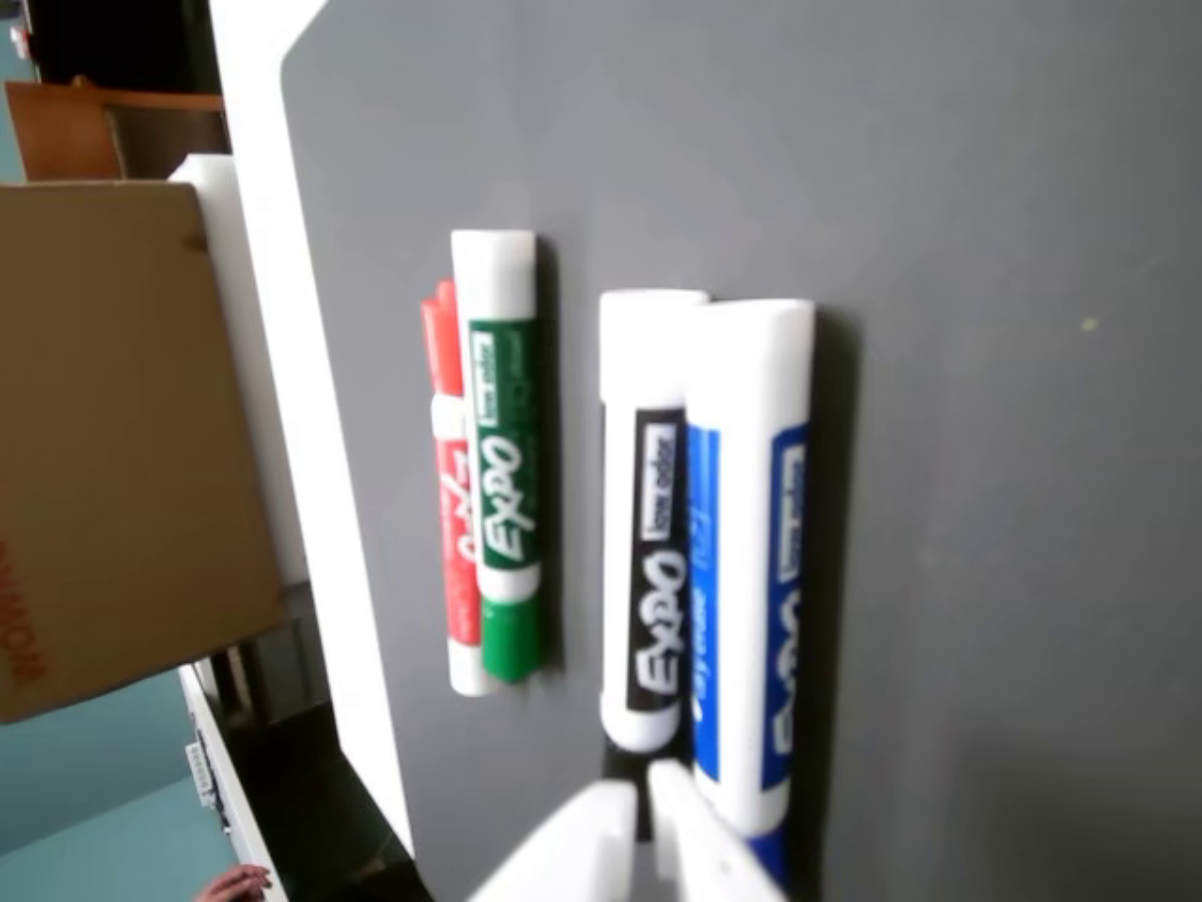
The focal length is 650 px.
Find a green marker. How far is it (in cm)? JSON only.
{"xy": [504, 468], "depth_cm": 16.0}
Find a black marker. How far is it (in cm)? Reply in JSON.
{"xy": [645, 525], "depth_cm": 11.7}
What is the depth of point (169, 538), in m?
0.609
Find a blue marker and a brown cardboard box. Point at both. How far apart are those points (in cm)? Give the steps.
Blue marker: pixel (750, 566), depth ≈ 9.9 cm
Brown cardboard box: pixel (115, 453), depth ≈ 57.1 cm
Difference across the image ≈ 44.5 cm
Depth difference = 57.1 − 9.9 = 47.2 cm
Straight-line distance = √(difference across the image² + depth difference²) = √(44.5² + 47.2²) = 64.9 cm
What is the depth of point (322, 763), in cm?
291.6
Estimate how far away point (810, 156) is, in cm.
9.4
